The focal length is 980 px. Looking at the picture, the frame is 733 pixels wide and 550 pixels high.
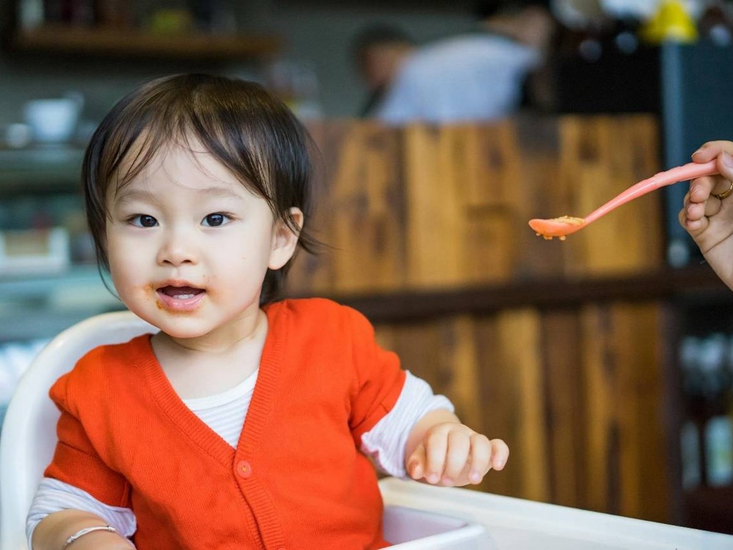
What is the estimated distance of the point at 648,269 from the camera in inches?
97.7

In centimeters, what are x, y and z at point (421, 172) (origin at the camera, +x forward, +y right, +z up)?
(227, 13, 24)

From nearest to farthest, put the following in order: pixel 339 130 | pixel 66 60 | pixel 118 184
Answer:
pixel 118 184, pixel 339 130, pixel 66 60

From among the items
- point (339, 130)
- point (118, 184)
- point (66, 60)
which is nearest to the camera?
point (118, 184)

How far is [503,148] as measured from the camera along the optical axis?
2.36 m

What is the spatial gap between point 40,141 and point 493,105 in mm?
1153

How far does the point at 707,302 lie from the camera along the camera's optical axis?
2988 mm

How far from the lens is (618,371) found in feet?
8.06

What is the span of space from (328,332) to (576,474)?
1.58m

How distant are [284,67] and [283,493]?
2.89 metres

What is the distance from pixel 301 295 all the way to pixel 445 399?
1.08m

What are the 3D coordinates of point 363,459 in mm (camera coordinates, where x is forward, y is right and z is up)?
(1029, -4, -193)

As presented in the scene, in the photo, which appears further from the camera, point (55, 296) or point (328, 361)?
point (55, 296)

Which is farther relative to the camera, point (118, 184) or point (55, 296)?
point (55, 296)

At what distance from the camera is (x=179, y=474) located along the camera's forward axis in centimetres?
90

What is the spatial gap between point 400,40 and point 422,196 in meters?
1.64

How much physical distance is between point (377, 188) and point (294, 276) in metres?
0.29

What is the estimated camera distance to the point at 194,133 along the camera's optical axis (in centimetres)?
91

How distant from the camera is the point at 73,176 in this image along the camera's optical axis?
2320 millimetres

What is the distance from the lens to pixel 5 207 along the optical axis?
228cm

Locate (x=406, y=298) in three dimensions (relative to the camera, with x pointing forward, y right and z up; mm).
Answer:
(2228, 90, -54)

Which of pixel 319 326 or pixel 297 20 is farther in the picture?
pixel 297 20

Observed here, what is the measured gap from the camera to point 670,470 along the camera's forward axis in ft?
8.07
